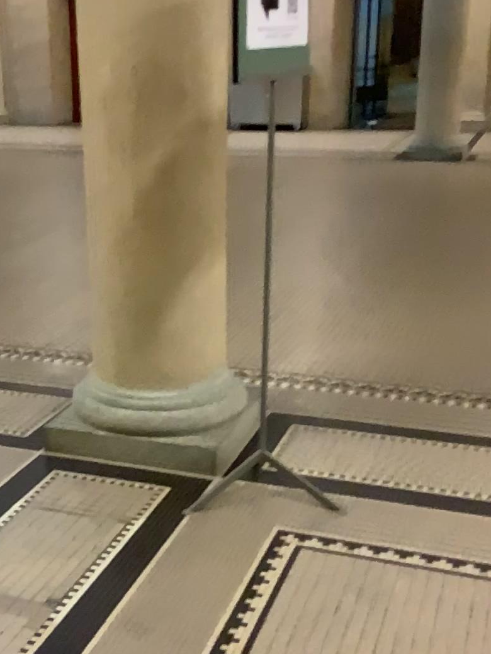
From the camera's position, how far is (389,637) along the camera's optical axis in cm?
271

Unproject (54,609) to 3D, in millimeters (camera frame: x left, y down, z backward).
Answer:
(546, 810, -2793)

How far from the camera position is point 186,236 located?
3615 millimetres

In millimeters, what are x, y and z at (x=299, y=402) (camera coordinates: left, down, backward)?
(-238, 330, -4412)

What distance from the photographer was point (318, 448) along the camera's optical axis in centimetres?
392

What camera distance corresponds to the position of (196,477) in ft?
12.1

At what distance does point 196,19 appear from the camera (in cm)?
342

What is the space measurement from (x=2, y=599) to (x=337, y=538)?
1094mm

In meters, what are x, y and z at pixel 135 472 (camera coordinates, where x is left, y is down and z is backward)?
(0.42, 0.55, -3.72)

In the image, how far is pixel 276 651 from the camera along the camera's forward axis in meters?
2.63

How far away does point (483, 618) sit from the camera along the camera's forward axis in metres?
2.80

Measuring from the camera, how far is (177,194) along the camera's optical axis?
11.7 ft

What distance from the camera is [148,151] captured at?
3543mm
